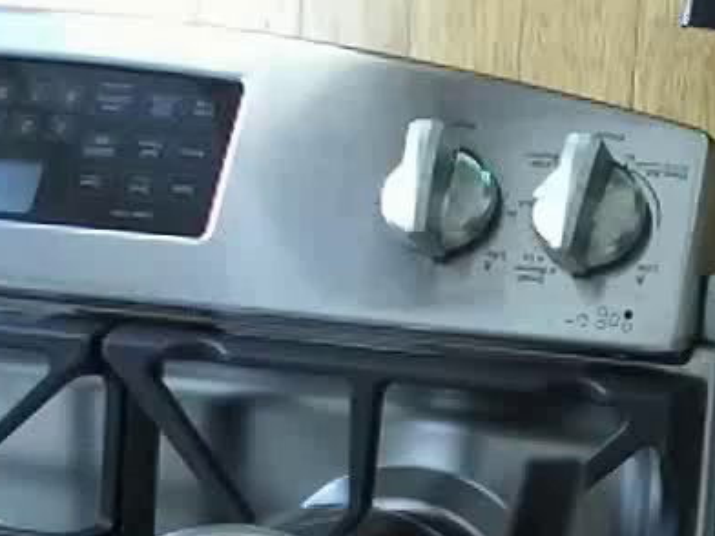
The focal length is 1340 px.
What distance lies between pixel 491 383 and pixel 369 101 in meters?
0.14

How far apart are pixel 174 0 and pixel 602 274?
1.47 m

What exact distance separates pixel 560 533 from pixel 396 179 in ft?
1.57

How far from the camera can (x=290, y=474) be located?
2.229 ft

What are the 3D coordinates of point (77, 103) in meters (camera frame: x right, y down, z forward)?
(-0.129, -0.078, 0.708)

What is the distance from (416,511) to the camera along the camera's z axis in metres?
0.64

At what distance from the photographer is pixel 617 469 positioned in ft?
1.93

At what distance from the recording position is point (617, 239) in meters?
0.58

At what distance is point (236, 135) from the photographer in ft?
2.19

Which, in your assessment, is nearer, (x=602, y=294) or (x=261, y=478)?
(x=602, y=294)

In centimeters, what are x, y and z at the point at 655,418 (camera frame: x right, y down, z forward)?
(12.9, 6.5, 57.5)

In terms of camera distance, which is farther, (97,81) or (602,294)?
(97,81)

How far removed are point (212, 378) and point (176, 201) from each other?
0.09 metres

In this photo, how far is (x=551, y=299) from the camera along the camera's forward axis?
0.59 m

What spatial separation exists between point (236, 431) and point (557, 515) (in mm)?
558

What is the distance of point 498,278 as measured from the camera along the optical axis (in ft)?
1.98

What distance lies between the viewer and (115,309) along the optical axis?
68.3 cm

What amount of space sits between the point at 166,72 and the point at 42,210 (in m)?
0.09

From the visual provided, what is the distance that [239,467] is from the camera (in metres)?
0.69

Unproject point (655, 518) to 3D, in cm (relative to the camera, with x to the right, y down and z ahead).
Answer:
(12.9, 11.1, 57.6)
